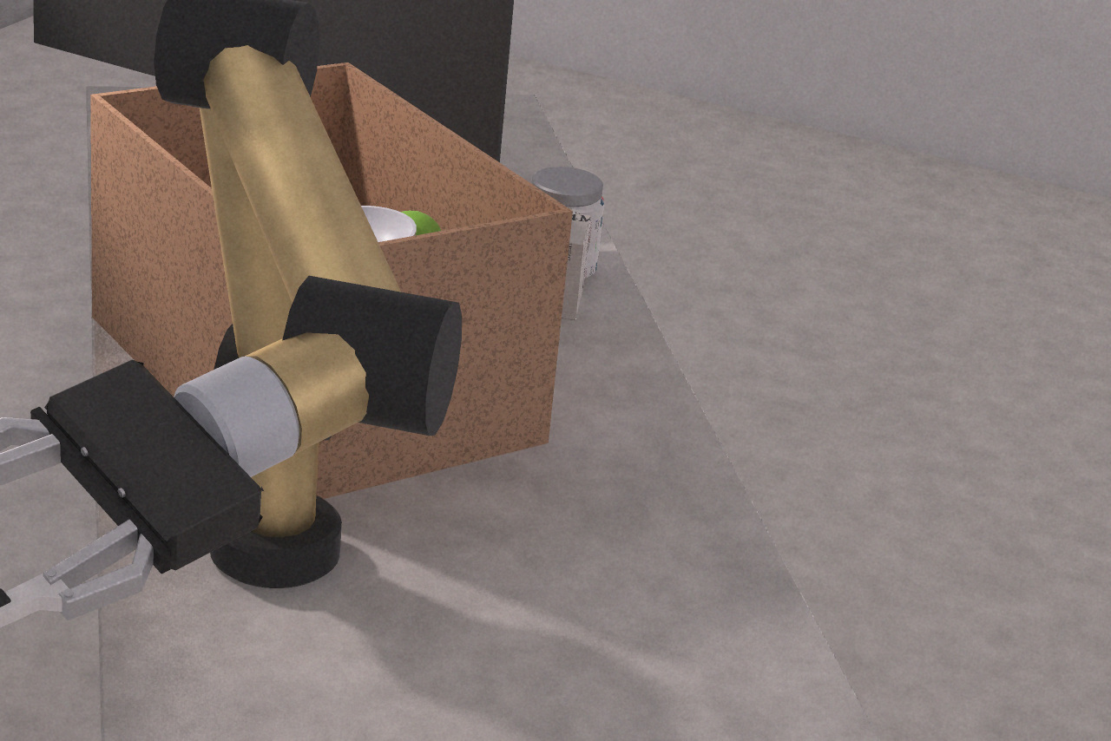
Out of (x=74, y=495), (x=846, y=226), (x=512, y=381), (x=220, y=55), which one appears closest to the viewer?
(x=220, y=55)

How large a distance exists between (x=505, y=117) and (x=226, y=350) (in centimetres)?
105.8

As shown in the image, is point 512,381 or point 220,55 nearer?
point 220,55

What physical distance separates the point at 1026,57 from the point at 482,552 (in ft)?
11.577

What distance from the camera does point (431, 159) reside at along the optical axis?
1924 millimetres

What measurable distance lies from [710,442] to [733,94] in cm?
345.8

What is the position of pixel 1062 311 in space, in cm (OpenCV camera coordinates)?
(103.7, -12.2, 437.1)

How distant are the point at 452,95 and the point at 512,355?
46.1 cm

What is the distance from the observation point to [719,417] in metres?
3.818

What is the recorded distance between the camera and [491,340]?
1773 mm

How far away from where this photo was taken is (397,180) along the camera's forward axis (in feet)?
6.507

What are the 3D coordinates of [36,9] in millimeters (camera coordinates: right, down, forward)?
(-574, -399, 2364)

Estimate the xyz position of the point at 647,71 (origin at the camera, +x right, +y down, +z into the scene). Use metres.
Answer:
(0.228, -0.745, 5.329)

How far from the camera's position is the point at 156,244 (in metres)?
1.834

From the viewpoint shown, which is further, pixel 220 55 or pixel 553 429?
pixel 553 429

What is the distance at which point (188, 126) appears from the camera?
195.8cm

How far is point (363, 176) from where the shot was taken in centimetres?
203.8

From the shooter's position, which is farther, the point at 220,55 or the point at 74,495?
the point at 74,495

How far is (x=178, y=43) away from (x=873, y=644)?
2.116 metres

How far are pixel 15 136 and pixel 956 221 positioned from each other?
2.079m

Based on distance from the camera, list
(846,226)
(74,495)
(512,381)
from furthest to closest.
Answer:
1. (846,226)
2. (74,495)
3. (512,381)

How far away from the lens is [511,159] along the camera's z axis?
96.31 inches

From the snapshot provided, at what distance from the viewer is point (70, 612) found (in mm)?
1033
